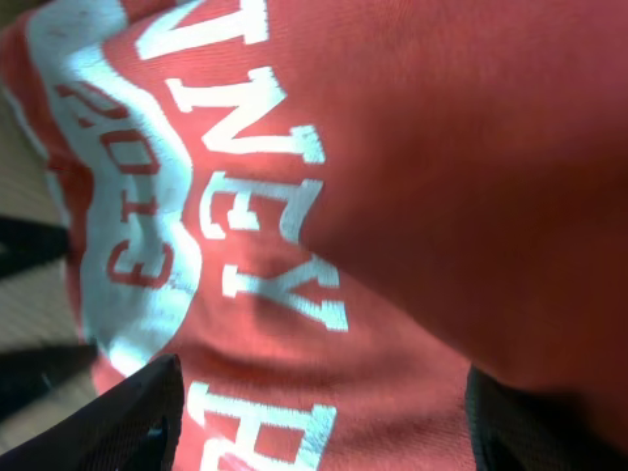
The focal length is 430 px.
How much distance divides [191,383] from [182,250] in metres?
0.041

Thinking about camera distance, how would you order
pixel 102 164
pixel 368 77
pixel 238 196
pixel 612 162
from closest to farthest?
pixel 612 162 → pixel 368 77 → pixel 238 196 → pixel 102 164

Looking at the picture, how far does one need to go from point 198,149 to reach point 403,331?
0.078 m

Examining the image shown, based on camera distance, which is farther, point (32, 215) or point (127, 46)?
point (32, 215)

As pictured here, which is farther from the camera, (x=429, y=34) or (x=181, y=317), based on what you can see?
(x=181, y=317)

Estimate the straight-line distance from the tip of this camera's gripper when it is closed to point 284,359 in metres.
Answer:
0.027

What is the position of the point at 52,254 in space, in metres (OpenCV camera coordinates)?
(-0.091, 0.007, 0.150)

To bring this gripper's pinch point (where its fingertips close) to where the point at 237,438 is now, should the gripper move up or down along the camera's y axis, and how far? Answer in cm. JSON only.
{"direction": "down", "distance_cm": 2.5}

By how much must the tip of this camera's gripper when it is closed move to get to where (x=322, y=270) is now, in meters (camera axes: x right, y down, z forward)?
(0.000, -0.025, 0.019)

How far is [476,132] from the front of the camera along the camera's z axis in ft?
0.290

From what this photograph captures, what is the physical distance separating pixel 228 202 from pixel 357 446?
0.249ft

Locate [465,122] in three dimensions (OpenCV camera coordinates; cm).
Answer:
(3.2, -2.4, 8.9)

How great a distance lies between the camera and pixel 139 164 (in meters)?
0.139

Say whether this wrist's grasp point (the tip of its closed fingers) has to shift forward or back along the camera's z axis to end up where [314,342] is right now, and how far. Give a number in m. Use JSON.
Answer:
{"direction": "forward", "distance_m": 0.021}

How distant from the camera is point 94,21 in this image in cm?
12.7

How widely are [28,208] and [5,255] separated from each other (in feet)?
0.254

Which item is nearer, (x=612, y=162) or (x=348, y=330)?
(x=612, y=162)

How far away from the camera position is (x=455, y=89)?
89 millimetres

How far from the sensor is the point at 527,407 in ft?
0.225

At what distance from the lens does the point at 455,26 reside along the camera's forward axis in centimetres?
8.6

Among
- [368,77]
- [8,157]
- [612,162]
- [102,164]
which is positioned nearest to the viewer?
[612,162]

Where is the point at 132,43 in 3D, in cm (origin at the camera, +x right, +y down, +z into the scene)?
(-5.2, -5.5, 12.2)

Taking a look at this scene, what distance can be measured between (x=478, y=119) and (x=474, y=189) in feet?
0.048

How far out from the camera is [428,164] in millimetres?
94

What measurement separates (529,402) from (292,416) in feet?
0.223

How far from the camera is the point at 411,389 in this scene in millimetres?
105

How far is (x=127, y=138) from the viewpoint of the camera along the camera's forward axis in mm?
137
